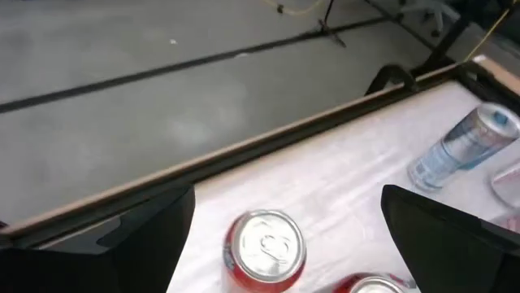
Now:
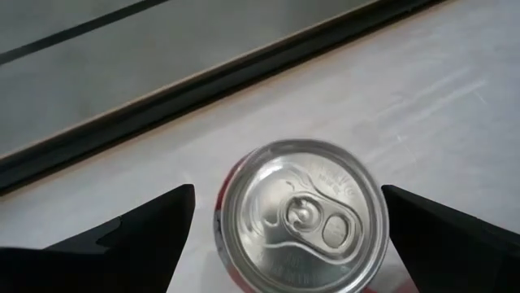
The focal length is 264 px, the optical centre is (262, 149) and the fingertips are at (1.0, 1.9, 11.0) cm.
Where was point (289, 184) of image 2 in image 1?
[262, 229]
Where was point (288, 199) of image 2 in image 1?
[262, 236]
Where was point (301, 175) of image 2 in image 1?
[268, 226]
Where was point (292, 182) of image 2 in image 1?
[264, 228]
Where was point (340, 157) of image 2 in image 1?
[286, 218]
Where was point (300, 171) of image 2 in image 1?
[267, 224]
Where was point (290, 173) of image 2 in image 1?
[263, 224]
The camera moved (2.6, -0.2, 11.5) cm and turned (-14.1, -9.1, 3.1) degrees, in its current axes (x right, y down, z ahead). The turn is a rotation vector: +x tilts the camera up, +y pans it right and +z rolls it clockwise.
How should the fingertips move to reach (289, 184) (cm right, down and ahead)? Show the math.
In image 1: (262, 229)
Lens distortion: small, but the point shifts too little to triangulate reliably
Estimated depth ≈ 9.1 cm
Right of the camera = (x − centre x) × depth / focal length = (289 − 262) × 9.1 / 264 = 0.9 cm
Down from the camera = (y − centre y) × depth / focal length = (184 − 149) × 9.1 / 264 = 1.2 cm
From the fingertips = (right, down, depth) − fingertips = (0.9, 1.2, 9.1) − (1.0, 1.9, 11.0) = (-0.1, -0.7, -1.9) cm
If I closed now, would that point be between the fingertips? maybe
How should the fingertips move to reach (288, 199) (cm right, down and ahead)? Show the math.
In image 1: (262, 236)
Lens distortion: small, but the point shifts too little to triangulate reliably
Estimated depth ≈ 8.9 cm
Right of the camera = (x − centre x) × depth / focal length = (288 − 262) × 8.9 / 264 = 0.9 cm
Down from the camera = (y − centre y) × depth / focal length = (199 − 149) × 8.9 / 264 = 1.7 cm
From the fingertips = (right, down, depth) − fingertips = (0.9, 1.7, 8.9) − (1.0, 1.9, 11.0) = (-0.1, -0.2, -2.1) cm
If I closed now, would that point be between the fingertips? yes
